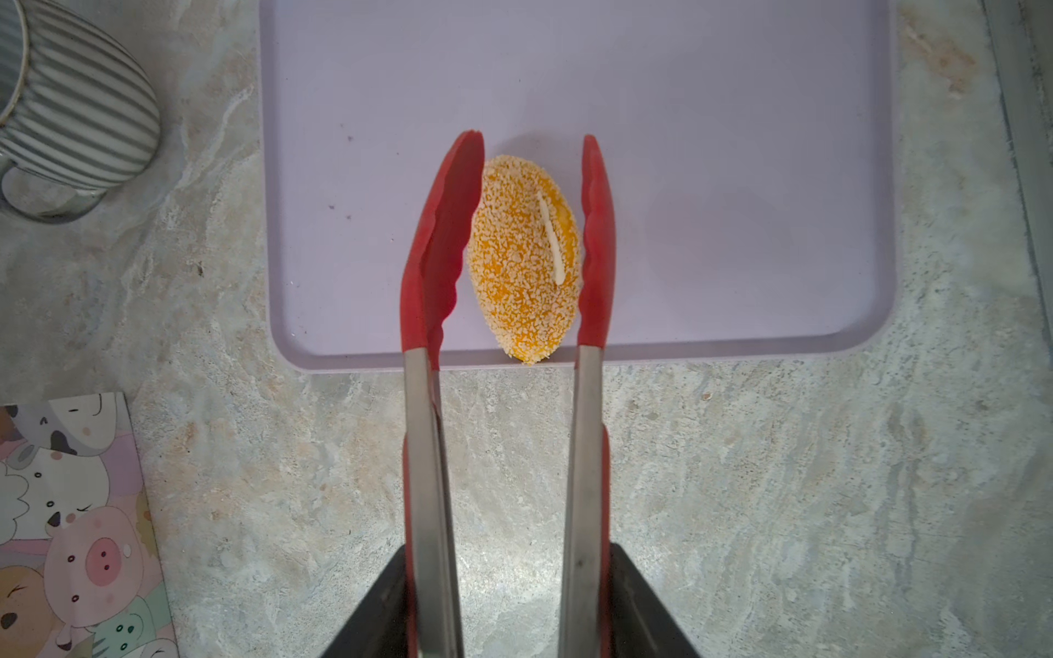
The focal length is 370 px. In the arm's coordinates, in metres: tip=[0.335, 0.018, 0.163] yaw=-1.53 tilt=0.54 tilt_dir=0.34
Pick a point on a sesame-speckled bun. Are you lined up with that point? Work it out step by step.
Sesame-speckled bun: pixel (521, 262)
Spot straight below the gripper: (543, 448)
Error right in the image: about -0.007 m
Error up in the image: about 0.098 m
Image right, in the arm's axes = (cos(yaw), sin(yaw)) = (cos(-1.53), sin(-1.53)) = (0.041, -0.999)
Image up, in the arm's axes = (-sin(yaw), cos(yaw)) = (0.999, 0.041)
Move = error right * image right + error up * image up = -0.007 * (0.041, -0.999) + 0.098 * (0.999, 0.041) = (0.098, 0.011) m
New position = tip + move = (0.335, 0.018) + (0.098, 0.011) = (0.433, 0.029) m
Distance to move = sqrt(0.098^2 + 0.011^2) = 0.099 m
Lined up (within 0.02 m)? 0.099 >= 0.02, so no
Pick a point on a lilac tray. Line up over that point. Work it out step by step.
Lilac tray: pixel (712, 143)
Spot straight below the gripper: (543, 448)
Error right in the image: about 0.102 m
Error up in the image: about 0.172 m
Image right, in the arm's axes = (cos(yaw), sin(yaw)) = (cos(-1.53), sin(-1.53)) = (0.041, -0.999)
Image up, in the arm's axes = (-sin(yaw), cos(yaw)) = (0.999, 0.041)
Move = error right * image right + error up * image up = 0.102 * (0.041, -0.999) + 0.172 * (0.999, 0.041) = (0.176, -0.095) m
New position = tip + move = (0.335, 0.018) + (0.176, -0.095) = (0.511, -0.077) m
Distance to move = sqrt(0.176^2 + (-0.095)^2) = 0.200 m
Lined up already (within 0.02 m)? 0.200 >= 0.02, so no
